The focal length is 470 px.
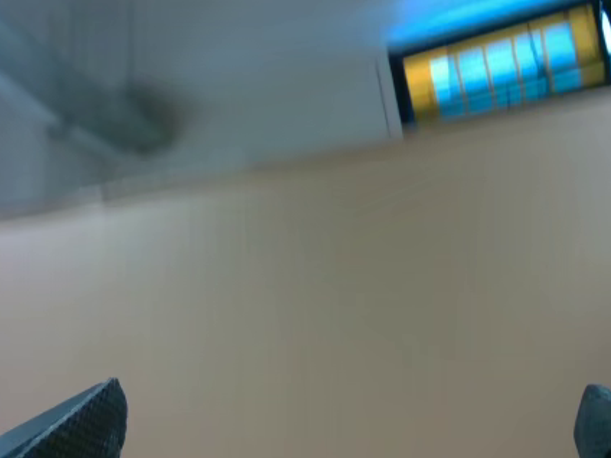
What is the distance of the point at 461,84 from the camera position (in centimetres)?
150.8

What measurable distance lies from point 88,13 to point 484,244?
211.9 cm

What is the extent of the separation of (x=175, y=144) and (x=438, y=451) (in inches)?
66.83

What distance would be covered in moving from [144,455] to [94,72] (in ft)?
5.948

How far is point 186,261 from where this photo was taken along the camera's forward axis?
0.755 m

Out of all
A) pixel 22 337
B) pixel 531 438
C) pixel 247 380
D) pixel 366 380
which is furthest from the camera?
pixel 22 337

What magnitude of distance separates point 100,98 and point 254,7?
0.761 meters

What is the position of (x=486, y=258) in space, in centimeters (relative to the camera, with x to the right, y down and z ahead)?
(23.7, 3.9, 59.2)

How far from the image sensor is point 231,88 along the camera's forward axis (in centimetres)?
193.2

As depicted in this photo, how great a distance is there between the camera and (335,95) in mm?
1824

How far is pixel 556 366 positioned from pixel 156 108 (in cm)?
186.1

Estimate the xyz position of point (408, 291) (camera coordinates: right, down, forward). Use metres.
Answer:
(0.141, 0.085, 0.623)

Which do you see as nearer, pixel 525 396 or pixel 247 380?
pixel 525 396

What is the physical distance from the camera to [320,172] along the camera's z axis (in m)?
0.691

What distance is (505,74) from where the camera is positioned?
57.37 inches

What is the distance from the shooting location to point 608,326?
1.749 feet

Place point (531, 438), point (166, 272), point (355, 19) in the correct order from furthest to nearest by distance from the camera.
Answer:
point (355, 19) > point (166, 272) > point (531, 438)

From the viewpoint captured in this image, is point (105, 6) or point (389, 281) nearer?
point (389, 281)

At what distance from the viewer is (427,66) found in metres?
1.553

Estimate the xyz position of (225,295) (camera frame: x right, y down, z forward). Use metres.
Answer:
(-0.119, 0.102, 0.723)

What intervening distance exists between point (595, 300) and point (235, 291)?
49.4 cm

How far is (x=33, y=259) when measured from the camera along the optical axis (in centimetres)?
86.1
